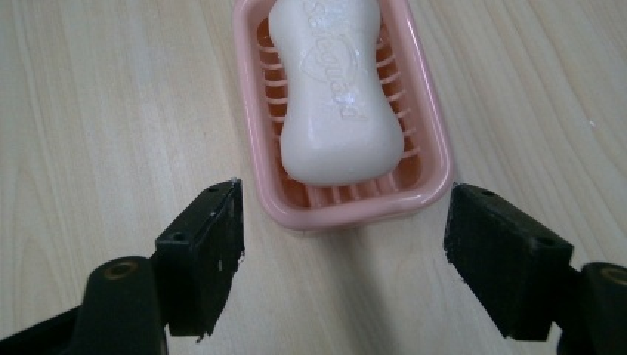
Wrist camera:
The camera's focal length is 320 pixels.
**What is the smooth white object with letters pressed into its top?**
A bar of soap

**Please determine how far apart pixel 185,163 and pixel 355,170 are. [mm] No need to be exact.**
approx. 98 millimeters

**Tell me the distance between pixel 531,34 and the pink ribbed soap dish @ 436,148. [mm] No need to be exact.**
approx. 111 millimeters

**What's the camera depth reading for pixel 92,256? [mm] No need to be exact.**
approx. 165 millimeters

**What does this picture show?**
A white bar of soap sits in a pink soap dish on a light wood-grain surface, with two black gripper fingers in the foreground.

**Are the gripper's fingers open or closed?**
The gripper's fingers are open.

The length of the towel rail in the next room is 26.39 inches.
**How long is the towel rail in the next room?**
The towel rail is 26.39 inches long.

